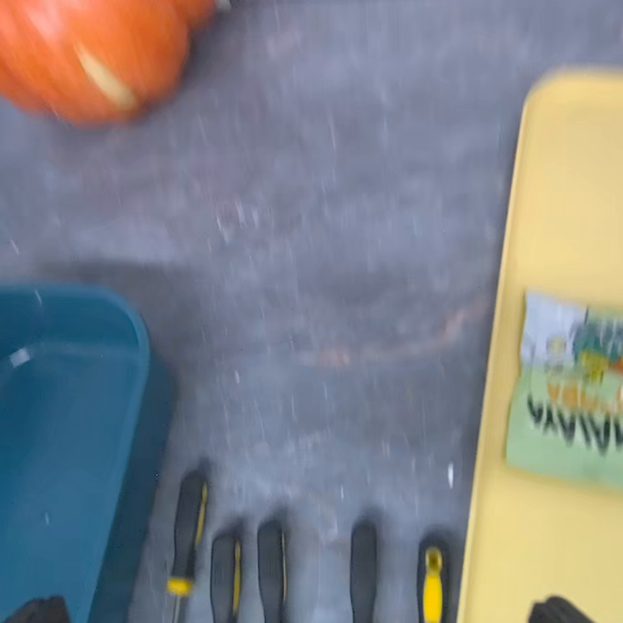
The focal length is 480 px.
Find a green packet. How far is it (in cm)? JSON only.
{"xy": [601, 402], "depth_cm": 26.7}
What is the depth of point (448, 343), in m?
0.305
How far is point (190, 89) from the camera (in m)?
0.429
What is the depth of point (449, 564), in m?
0.261
